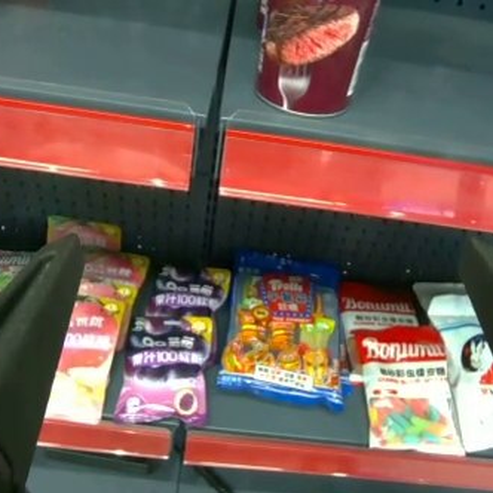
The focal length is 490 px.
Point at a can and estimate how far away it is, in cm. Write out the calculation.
Position in the image: (317, 31)
Edges: (259, 51), (361, 59)
Size in pixels = √((361 - 259)² + (59 - 51)²) = 102 px
Physical size ≈ 6.2 cm
Distance = focal length × physical size / size in pixels = 490 × 6.2 / 102 = 29.8 cm
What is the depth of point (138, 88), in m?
0.306
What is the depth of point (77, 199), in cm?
72.8
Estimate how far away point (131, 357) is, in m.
0.635
